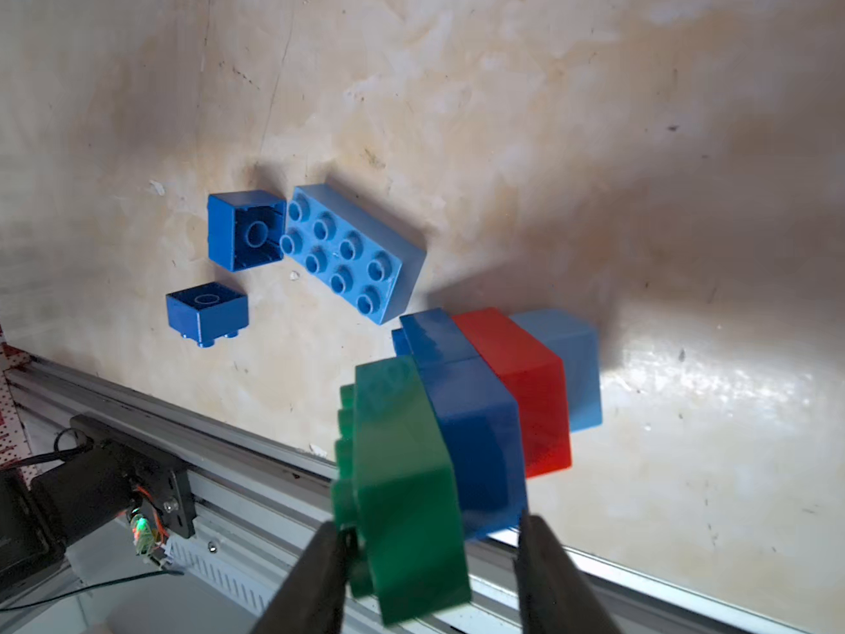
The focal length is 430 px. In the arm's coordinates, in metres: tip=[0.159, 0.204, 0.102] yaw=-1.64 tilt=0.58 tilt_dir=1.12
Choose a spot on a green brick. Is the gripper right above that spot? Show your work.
Green brick: at (395, 492)
Where the gripper would land: (431, 554)
Error right in the picture ≈ -0.002 m
Error up in the picture ≈ 0.020 m
Picture right, in the arm's axes = (cos(yaw), sin(yaw)) = (cos(-1.64), sin(-1.64)) = (-0.069, -0.998)
Picture up, in the arm's axes = (-sin(yaw), cos(yaw)) = (0.998, -0.069)
Move = error right · picture right + error up · picture up = -0.002 · (-0.069, -0.998) + 0.020 · (0.998, -0.069) = (0.020, 0.001) m
Goal = tip + move = (0.159, 0.204) + (0.020, 0.001) = (0.179, 0.205) m
Distance to move = √(0.020² + 0.001²) = 0.02002 m
Lined up (within 0.02 m)? 0.02002 ≥ 0.02, so no
